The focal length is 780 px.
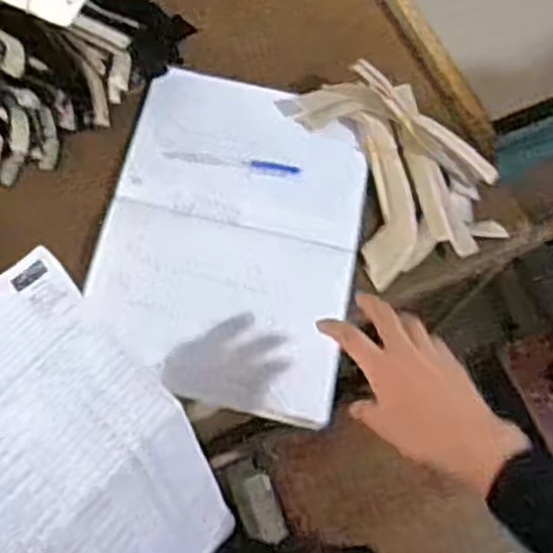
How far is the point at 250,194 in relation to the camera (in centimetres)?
79.8

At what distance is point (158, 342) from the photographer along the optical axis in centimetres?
74.2

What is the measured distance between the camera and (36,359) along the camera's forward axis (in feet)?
1.708

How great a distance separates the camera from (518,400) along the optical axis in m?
1.064

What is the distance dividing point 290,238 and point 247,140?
0.395 feet

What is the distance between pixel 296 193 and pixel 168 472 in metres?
0.337

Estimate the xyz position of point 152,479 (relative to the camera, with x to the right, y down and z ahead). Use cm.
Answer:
(-8.3, 13.0, 54.9)

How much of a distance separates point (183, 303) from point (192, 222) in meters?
0.082

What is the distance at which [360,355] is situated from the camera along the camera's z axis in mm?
630

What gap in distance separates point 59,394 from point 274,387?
26.7 cm

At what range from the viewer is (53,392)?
522 millimetres

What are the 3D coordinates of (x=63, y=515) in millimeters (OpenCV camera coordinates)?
(-132, 142, 510)

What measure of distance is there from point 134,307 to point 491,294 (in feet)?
1.696

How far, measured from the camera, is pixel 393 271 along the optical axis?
2.581ft

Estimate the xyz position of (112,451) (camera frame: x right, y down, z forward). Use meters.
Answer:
(-0.107, 0.109, 0.530)

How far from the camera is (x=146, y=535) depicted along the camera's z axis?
0.559 meters

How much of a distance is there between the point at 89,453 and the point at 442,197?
1.469 feet

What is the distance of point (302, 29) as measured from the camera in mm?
890
